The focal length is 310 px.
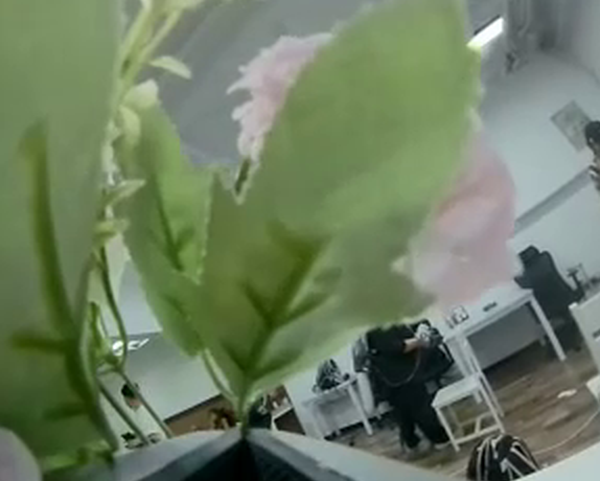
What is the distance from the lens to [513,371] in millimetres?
3061

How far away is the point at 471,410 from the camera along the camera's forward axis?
8.588 ft

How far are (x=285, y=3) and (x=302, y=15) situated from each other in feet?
0.692

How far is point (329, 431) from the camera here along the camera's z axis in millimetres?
4157

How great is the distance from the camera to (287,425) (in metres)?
4.415

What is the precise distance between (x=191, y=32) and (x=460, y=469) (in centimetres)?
363.1

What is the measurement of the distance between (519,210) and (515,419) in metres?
2.493

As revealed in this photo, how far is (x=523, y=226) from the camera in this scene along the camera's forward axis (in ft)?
11.687

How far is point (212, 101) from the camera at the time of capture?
2.657 meters

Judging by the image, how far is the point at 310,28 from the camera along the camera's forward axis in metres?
2.505

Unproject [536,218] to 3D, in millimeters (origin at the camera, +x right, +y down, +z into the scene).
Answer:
(2878, -307, 3502)

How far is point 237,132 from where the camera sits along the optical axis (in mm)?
3114

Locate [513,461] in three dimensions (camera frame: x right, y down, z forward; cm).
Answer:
(99.8, 94.8, 111.8)

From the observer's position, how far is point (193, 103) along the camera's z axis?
257.4 cm

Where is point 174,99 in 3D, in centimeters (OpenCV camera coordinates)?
(-102.5, -122.0, 243.7)
